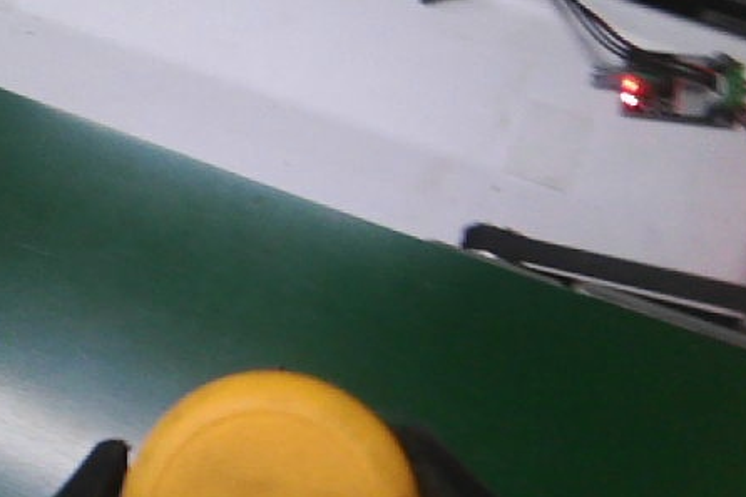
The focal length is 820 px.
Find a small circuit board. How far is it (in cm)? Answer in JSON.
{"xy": [700, 91], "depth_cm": 35.6}
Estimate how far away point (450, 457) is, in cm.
10.3
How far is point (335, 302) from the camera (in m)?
0.269
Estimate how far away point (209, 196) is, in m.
0.283
